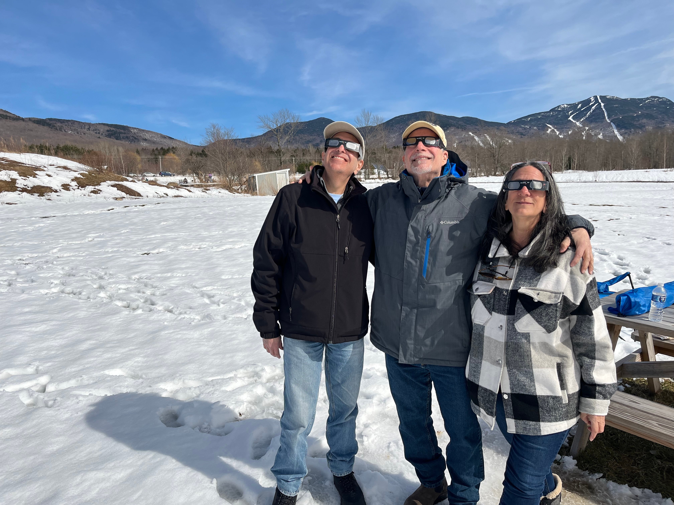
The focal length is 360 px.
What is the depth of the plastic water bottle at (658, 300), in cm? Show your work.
Endpoints: (660, 283), (655, 321)
Physical size ≈ 26.9 cm
Size in the image = sqrt((660 - 655)^2 + (321 - 283)^2) = 38 px
Depth = focal length * physical size / size in the image = 360 * 26.9 / 38 = 254.8 cm
